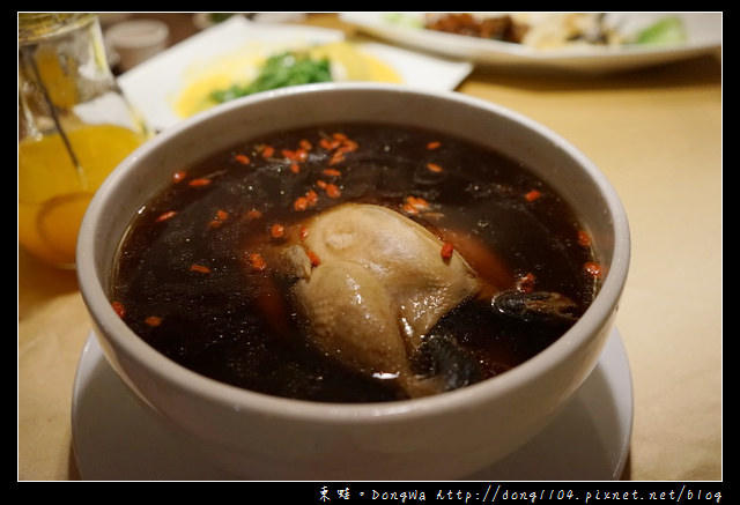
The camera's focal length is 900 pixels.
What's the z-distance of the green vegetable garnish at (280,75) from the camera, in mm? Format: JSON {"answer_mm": 688}
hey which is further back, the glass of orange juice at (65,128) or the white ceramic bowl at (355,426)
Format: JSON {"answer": "glass of orange juice"}
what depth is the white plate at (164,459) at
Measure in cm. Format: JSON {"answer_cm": 37.1}
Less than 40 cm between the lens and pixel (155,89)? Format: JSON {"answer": false}
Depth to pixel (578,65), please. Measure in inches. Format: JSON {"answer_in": 26.7}
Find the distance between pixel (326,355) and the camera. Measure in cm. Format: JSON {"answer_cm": 36.1}
